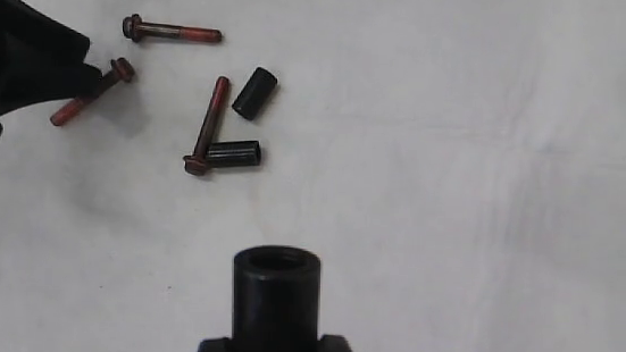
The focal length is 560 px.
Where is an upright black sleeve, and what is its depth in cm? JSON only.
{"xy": [276, 290], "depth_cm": 10.7}
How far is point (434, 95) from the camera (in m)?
0.375
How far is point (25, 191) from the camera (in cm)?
43.0
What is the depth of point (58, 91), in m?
0.367
